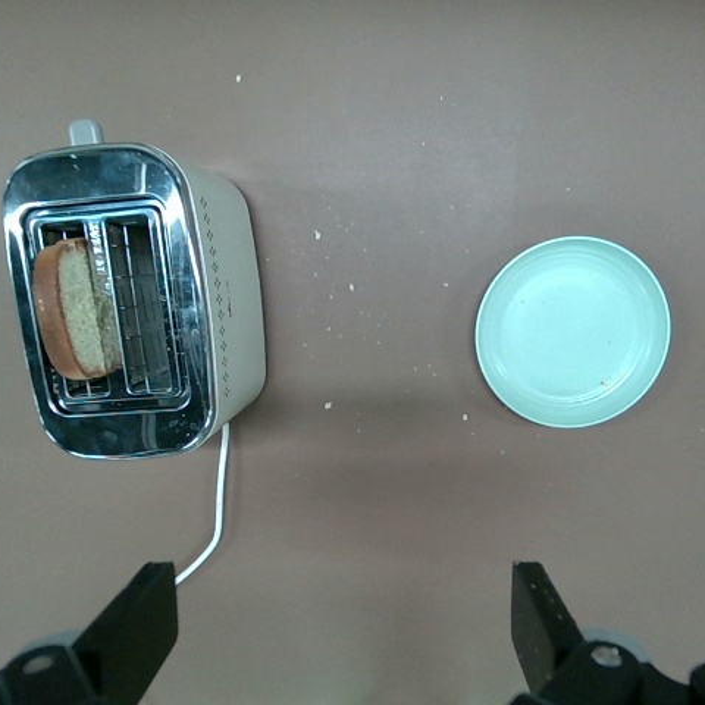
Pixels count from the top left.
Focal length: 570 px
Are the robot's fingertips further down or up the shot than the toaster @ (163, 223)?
down
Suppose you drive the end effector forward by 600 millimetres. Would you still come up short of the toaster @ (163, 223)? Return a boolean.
false
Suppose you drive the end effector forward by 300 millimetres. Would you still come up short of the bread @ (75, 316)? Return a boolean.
false
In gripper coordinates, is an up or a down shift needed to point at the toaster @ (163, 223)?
up
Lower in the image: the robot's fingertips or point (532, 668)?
point (532, 668)
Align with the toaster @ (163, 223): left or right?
left
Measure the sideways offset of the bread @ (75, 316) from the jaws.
left by 21.4 centimetres
